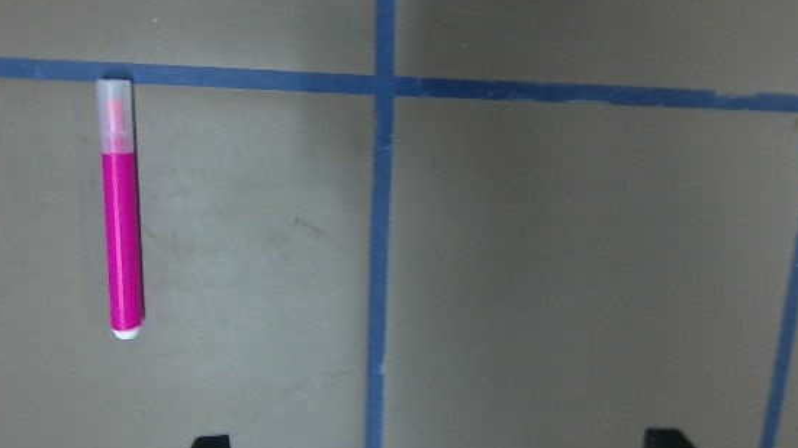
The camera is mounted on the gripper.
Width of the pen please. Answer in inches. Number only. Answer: 0.7
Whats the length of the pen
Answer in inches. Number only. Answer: 5.3
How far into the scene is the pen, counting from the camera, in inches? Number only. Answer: 13.2
